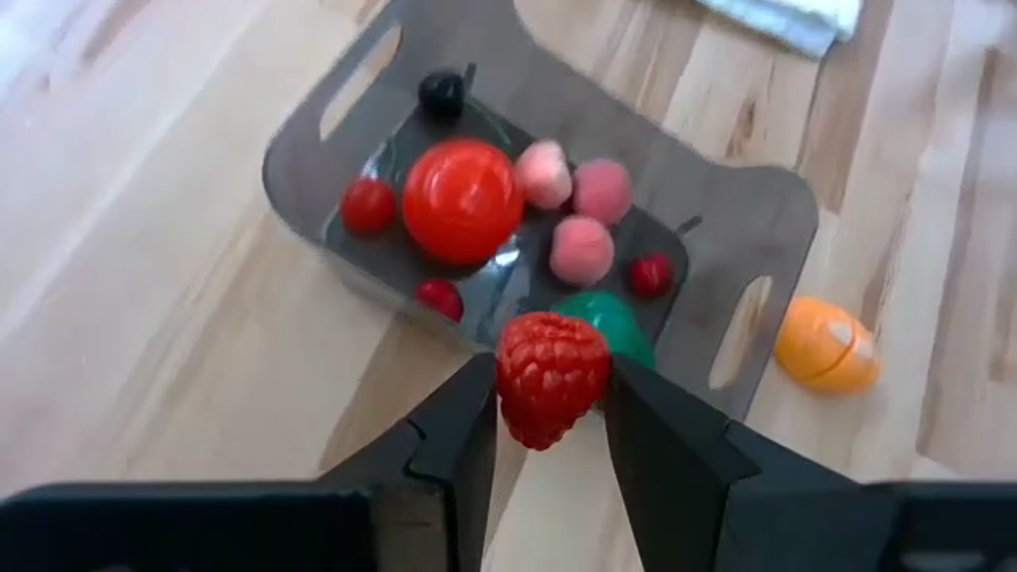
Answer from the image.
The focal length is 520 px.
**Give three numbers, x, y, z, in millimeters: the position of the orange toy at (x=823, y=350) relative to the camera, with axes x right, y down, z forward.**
(167, 32, 274)

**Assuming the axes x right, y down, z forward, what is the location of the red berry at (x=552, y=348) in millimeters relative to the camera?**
(8, 11, 100)

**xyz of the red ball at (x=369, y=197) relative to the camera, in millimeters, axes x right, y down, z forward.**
(-66, -43, 236)

